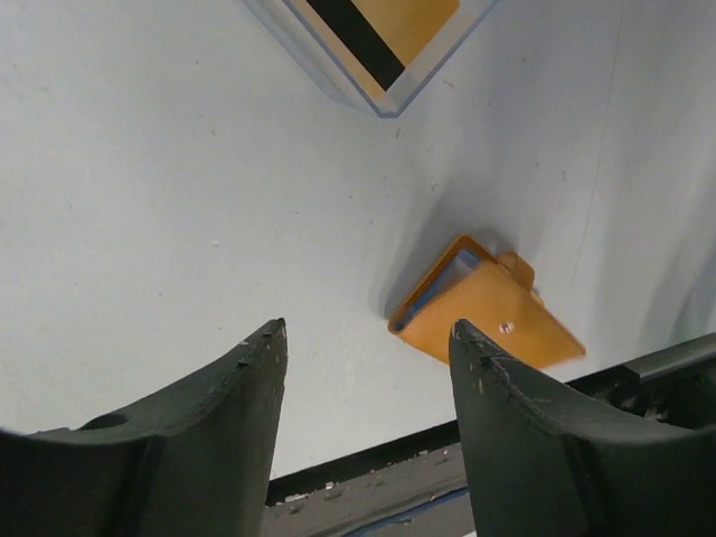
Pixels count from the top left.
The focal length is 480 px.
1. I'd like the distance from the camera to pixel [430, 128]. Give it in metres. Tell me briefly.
Seen from the camera, pixel [430, 128] lies at a depth of 0.261 metres.
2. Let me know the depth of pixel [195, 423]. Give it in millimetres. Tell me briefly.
From the lens, pixel [195, 423] is about 74 millimetres away.
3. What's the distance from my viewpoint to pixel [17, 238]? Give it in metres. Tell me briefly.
Pixel [17, 238] is at a depth of 0.207 metres.
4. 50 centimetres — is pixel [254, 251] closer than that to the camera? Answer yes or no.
Yes
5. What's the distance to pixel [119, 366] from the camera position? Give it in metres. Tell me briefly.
Looking through the camera, pixel [119, 366] is about 0.247 metres away.
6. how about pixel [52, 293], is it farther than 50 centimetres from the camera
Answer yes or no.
No
